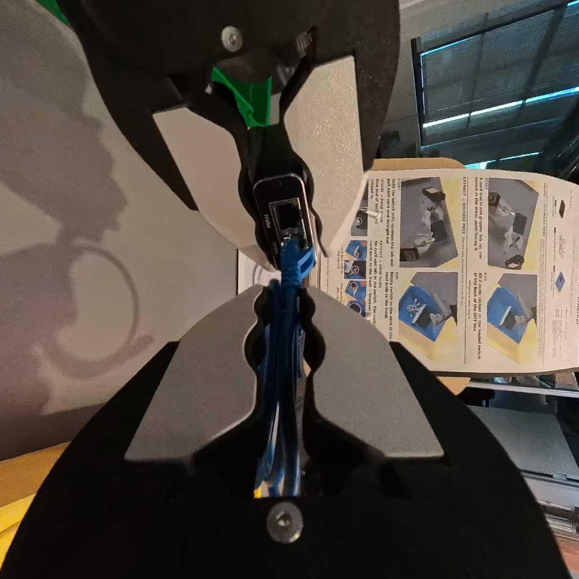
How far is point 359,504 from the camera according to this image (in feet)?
0.17

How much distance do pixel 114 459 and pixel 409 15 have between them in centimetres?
382.3

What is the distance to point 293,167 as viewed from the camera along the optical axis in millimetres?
131

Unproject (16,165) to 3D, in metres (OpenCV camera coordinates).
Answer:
(-0.214, -0.095, 0.247)

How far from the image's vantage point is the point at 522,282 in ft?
1.44

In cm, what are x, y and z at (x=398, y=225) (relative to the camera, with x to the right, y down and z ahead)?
(15.4, -8.8, 44.4)

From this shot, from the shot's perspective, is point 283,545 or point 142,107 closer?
point 283,545

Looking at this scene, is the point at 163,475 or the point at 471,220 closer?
the point at 163,475

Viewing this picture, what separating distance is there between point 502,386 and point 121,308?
4.06m

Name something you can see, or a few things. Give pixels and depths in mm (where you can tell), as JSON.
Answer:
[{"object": "printed instruction sheet", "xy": [478, 269], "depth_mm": 433}, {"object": "bundled blue ethernet cord", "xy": [281, 357]}]

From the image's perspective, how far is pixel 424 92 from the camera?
4.37 metres

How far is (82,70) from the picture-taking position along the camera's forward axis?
297mm

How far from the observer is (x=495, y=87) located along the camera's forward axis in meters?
4.28

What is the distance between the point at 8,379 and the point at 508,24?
4904mm

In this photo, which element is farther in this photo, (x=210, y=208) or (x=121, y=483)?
(x=210, y=208)

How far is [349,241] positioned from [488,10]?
142.20 inches

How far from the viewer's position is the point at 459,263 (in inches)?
17.11

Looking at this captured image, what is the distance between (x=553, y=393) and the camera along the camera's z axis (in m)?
3.12
